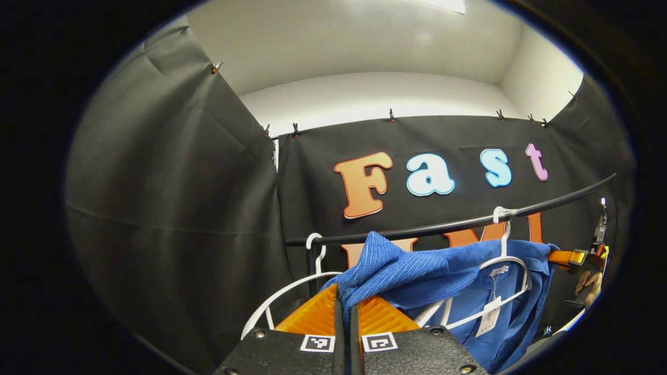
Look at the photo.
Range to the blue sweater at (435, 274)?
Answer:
0.124 m
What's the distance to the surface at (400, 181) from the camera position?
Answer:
0.837 m
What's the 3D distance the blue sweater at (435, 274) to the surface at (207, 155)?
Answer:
0.623 m
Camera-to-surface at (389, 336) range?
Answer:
0.055 m
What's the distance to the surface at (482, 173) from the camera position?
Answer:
0.734 m
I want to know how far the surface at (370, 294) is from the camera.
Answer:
0.106 m
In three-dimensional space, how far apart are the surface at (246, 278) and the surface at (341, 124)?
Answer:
0.995 m
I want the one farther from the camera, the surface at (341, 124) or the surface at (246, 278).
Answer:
the surface at (341, 124)
